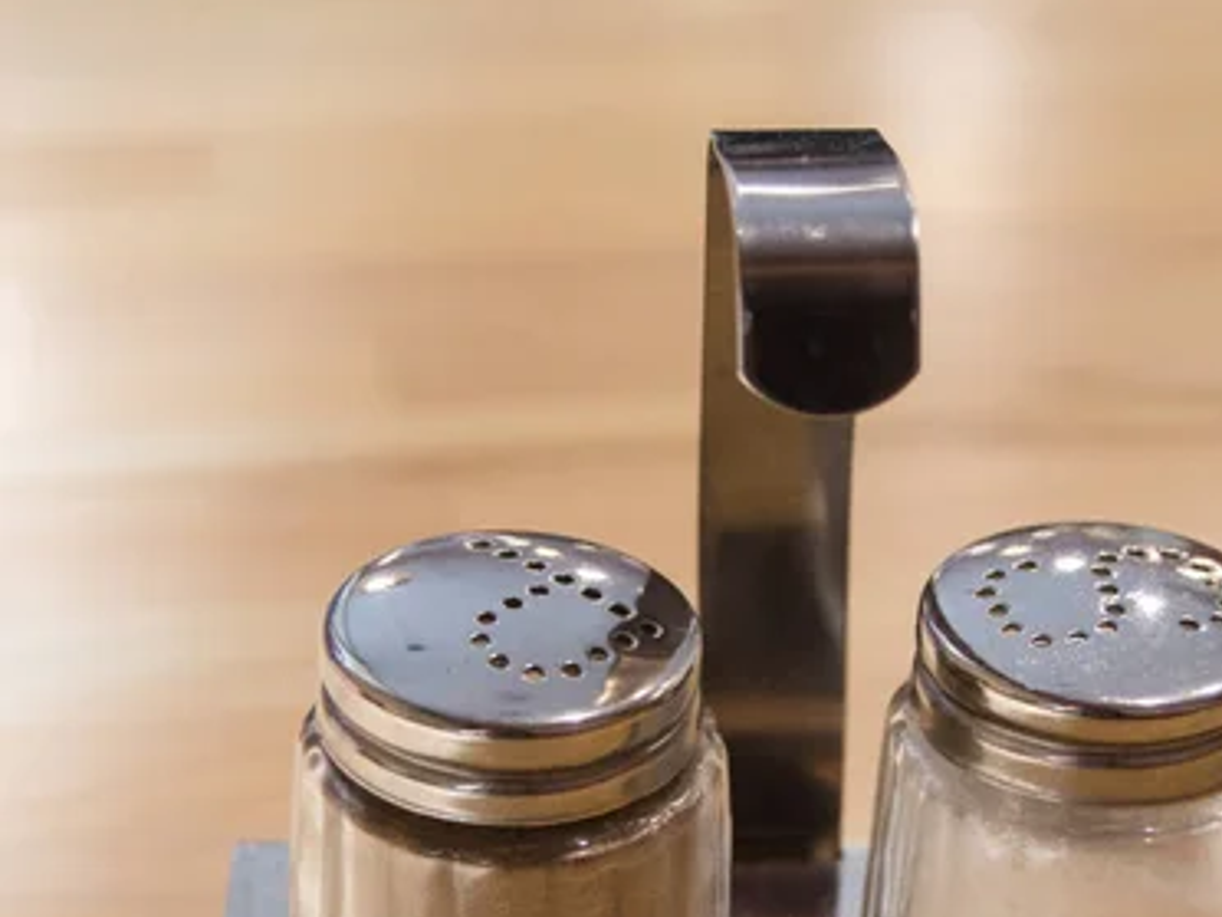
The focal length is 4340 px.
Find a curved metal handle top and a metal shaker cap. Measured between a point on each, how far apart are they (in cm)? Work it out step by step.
Curved metal handle top: pixel (793, 451), depth ≈ 46.0 cm
Metal shaker cap: pixel (510, 678), depth ≈ 41.8 cm
Gap in the image plane ≈ 3.8 cm
Depth gap = 46.0 − 41.8 = 4.2 cm
Straight-line distance = √(gap in the image plane² + depth gap²) = √(3.8² + 4.2²) = 5.7 cm
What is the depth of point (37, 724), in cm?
56.1
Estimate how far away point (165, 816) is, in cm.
54.4
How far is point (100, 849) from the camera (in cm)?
53.7
